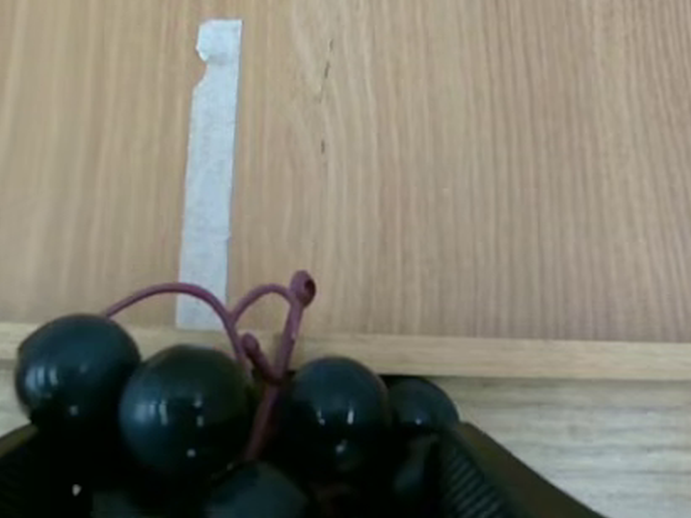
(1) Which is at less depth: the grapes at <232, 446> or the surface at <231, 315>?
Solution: grapes at <232, 446>
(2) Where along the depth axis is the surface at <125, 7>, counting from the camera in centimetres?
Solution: 18.2
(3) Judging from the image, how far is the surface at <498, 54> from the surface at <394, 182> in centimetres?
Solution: 4.8
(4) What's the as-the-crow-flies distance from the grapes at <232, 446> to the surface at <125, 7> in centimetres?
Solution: 13.7
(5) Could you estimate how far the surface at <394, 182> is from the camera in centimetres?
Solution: 16.9
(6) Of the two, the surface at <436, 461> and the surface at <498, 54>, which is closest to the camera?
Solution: surface at <436, 461>
